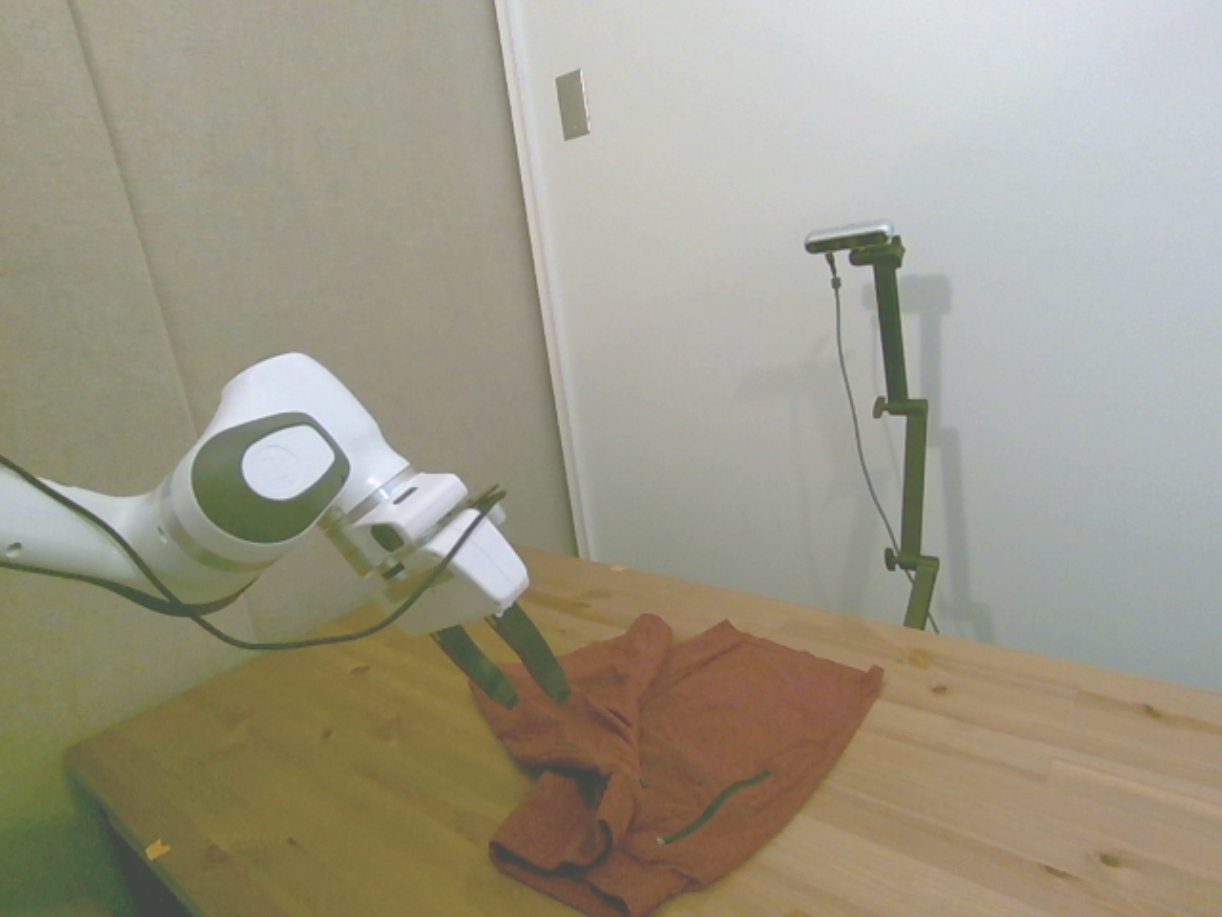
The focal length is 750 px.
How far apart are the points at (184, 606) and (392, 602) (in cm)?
16.9
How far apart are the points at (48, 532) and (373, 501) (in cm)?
20.6
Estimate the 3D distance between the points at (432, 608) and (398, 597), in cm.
4.6
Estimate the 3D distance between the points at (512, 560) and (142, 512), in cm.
26.6
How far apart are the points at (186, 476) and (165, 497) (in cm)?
3.2
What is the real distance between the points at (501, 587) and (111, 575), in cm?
27.1
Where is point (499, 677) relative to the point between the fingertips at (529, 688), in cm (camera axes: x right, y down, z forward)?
-3.1, -0.1, 2.9
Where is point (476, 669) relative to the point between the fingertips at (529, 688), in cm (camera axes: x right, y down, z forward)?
-5.0, -1.1, 1.9
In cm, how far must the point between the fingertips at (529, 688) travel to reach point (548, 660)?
5.6
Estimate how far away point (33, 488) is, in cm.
49.4
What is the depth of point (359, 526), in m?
0.575
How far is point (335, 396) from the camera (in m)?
0.590
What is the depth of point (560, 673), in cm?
61.9
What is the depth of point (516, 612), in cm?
60.0
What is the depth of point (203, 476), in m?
0.485
